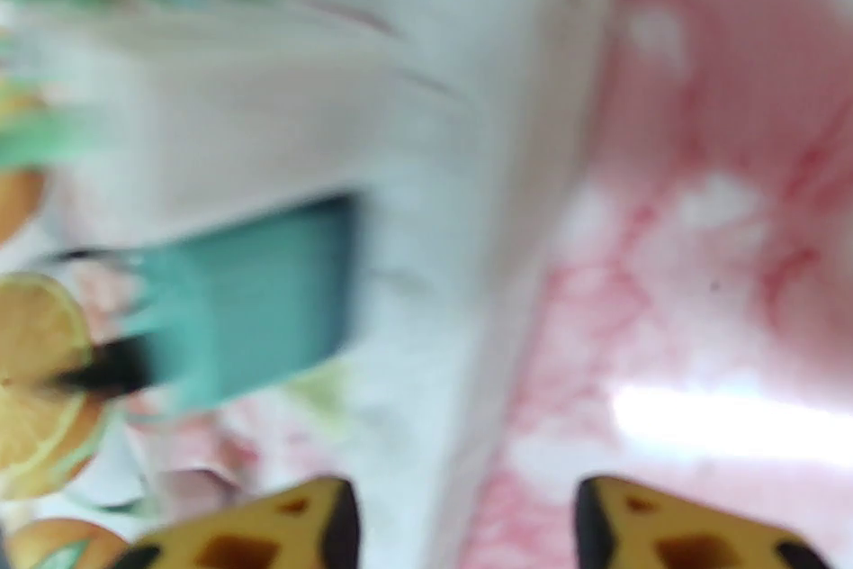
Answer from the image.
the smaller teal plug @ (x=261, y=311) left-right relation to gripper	left
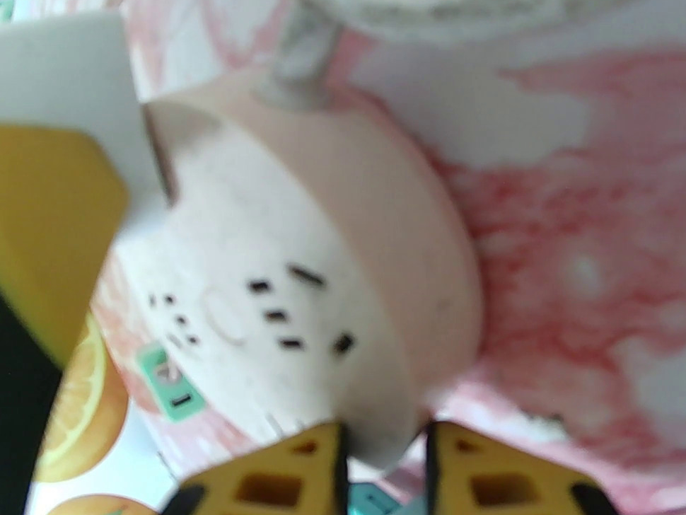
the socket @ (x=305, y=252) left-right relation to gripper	left
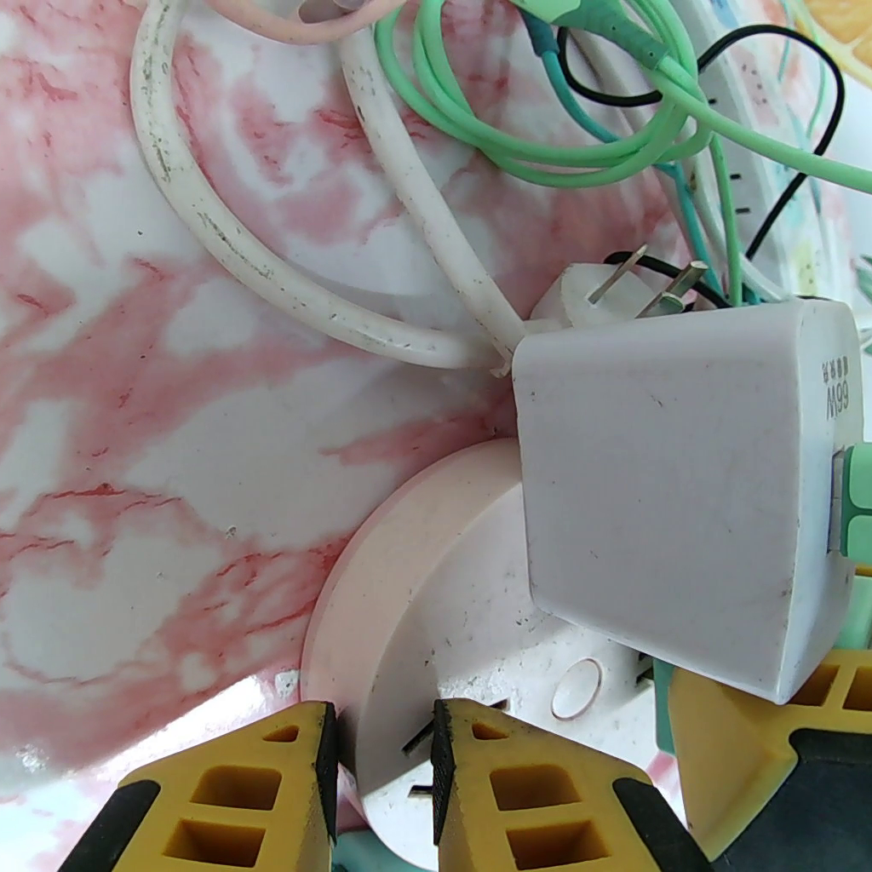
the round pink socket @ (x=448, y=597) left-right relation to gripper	right
